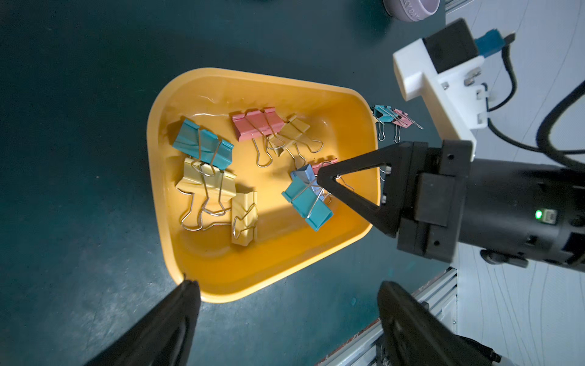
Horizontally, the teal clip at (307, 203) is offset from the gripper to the right.
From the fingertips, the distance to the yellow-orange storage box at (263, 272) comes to nine centimetres.
